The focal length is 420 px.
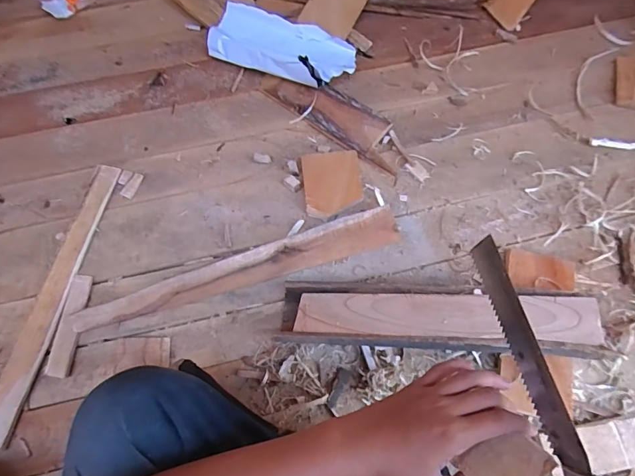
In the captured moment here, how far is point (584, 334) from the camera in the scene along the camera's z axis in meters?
0.523

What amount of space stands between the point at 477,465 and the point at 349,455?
0.112 metres

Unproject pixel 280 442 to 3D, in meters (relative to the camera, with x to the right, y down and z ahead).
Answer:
(-0.031, 0.169, 0.330)

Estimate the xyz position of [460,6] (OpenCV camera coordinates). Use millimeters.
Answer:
(272, -438, 858)

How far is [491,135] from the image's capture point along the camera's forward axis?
754mm

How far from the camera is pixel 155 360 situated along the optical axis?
573 millimetres

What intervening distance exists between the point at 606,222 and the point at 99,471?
761 mm

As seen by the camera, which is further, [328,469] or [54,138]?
[54,138]

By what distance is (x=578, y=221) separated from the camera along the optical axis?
0.680 meters

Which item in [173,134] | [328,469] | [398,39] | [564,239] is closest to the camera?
[328,469]

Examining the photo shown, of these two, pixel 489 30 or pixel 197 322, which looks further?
pixel 489 30

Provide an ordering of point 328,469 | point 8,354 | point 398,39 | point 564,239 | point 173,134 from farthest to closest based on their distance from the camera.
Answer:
1. point 398,39
2. point 173,134
3. point 564,239
4. point 8,354
5. point 328,469

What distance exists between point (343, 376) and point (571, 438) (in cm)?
31.9

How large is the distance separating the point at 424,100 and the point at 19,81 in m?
0.731

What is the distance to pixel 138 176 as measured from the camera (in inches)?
27.64

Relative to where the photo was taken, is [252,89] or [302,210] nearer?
[302,210]

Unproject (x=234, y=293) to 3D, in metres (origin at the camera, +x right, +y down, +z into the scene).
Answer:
(-0.126, 0.085, 0.623)

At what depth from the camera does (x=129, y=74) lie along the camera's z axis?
78.6 cm

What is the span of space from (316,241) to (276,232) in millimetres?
75

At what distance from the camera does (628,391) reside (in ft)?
1.870

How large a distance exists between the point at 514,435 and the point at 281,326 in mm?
350

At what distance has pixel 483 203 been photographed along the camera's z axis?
27.41 inches

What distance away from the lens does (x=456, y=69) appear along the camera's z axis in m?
0.814
